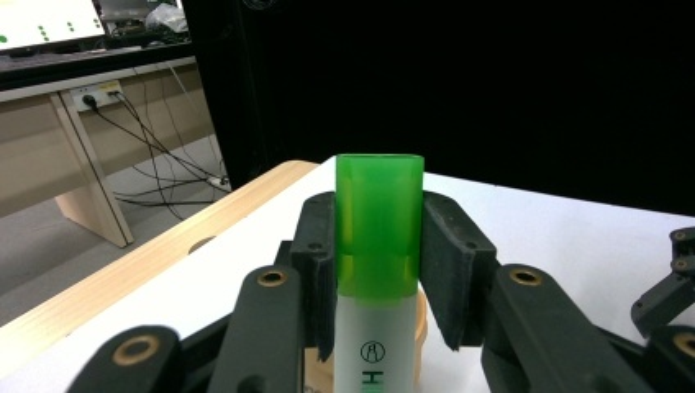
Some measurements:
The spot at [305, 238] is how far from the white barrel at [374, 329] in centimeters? 3.6
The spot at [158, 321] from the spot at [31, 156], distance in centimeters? 139.2
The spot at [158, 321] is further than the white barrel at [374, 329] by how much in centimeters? 20.9
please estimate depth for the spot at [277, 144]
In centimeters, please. 134.1
